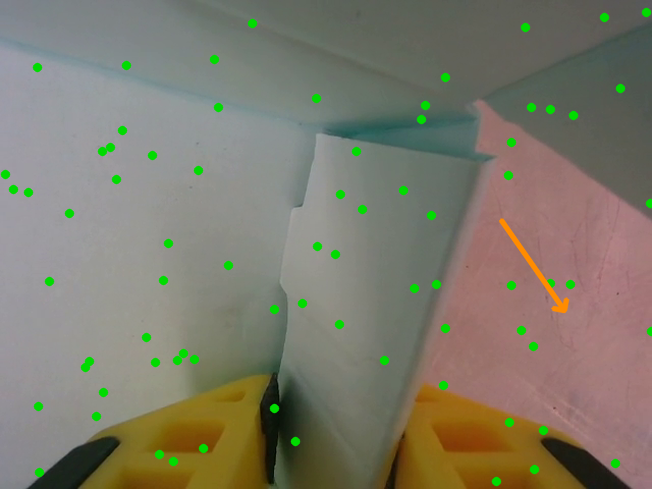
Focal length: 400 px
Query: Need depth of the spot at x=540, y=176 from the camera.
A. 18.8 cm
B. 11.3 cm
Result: B.
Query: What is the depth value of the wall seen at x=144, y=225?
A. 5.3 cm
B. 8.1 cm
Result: B.
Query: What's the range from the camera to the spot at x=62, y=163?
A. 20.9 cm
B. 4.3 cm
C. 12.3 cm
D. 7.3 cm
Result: D.
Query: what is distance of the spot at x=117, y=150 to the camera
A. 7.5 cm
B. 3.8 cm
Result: A.
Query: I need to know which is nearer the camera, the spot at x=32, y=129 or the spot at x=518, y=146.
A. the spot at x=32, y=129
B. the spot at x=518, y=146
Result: A.
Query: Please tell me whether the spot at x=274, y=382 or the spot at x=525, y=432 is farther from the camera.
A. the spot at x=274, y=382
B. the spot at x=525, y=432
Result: A.
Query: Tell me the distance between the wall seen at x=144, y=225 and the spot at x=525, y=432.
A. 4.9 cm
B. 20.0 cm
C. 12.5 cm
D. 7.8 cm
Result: D.
